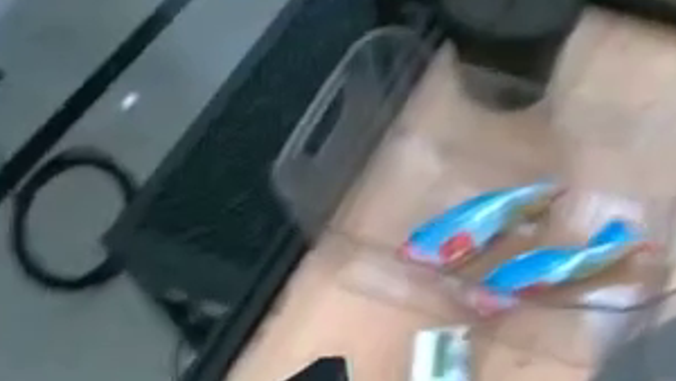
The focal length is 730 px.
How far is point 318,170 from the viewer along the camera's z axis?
53.8cm

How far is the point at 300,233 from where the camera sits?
21.90 inches

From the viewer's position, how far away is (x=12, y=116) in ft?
6.365

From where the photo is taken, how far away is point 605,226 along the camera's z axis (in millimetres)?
510

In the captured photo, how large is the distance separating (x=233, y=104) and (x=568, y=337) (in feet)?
2.236

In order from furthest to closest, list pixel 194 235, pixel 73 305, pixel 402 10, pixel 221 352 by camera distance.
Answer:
pixel 73 305
pixel 194 235
pixel 402 10
pixel 221 352

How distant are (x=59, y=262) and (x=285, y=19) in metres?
0.761

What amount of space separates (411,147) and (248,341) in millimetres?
209

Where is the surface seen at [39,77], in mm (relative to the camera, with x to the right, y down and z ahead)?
(-748, -281, 2020)

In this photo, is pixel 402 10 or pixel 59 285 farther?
pixel 59 285

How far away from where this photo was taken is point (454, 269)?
1.727 feet

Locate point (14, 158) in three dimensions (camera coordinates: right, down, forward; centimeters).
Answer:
(-73.7, -6.7, 182.9)

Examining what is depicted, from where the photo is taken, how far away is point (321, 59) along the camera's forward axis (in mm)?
1092

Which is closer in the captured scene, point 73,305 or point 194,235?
point 194,235

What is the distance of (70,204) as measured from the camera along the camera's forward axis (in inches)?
65.68

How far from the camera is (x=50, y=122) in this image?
190.6cm

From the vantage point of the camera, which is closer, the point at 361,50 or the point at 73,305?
the point at 361,50

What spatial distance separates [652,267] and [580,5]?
0.208m

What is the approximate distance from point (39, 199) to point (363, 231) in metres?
1.294

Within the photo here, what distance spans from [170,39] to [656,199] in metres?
1.698

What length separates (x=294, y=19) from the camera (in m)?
1.150

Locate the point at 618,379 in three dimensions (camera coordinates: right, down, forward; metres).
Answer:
(0.189, 0.127, 0.462)

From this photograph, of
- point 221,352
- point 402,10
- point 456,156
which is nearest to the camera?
point 221,352
